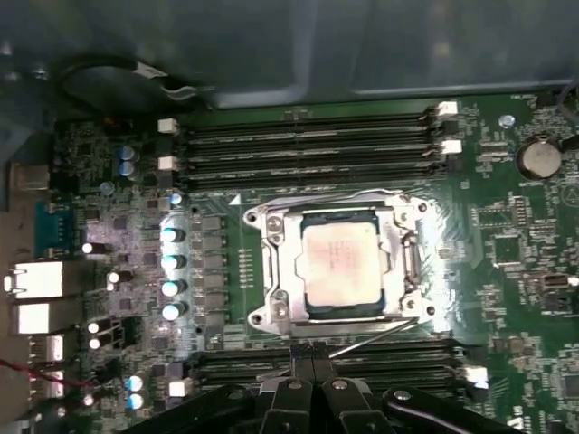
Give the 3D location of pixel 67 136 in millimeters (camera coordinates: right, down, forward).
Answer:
(-127, -49, 206)

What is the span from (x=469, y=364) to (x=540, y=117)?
5.64 inches

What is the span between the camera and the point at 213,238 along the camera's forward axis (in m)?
0.192

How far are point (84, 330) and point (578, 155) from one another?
29.1 centimetres

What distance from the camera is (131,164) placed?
0.196 meters

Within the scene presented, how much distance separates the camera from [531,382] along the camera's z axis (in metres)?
0.190

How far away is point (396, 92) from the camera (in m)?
0.197

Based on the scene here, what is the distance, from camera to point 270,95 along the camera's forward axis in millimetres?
197

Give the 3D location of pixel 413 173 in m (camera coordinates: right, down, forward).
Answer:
(0.069, -0.026, 0.197)

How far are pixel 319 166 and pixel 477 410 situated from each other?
156 mm

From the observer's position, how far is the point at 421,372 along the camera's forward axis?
0.614ft

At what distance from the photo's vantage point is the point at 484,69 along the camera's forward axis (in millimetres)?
179

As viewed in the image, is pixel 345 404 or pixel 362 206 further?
pixel 362 206

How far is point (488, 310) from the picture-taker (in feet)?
0.633

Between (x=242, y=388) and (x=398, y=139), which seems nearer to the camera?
(x=242, y=388)

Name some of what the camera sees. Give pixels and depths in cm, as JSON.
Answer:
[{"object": "green motherboard", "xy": [507, 270], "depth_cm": 19.5}, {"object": "cpu", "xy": [342, 265], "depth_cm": 18.9}, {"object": "metal-framed socket", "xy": [277, 270], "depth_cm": 19.2}]

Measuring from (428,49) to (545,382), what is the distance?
7.17 inches

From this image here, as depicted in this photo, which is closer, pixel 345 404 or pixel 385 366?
pixel 345 404
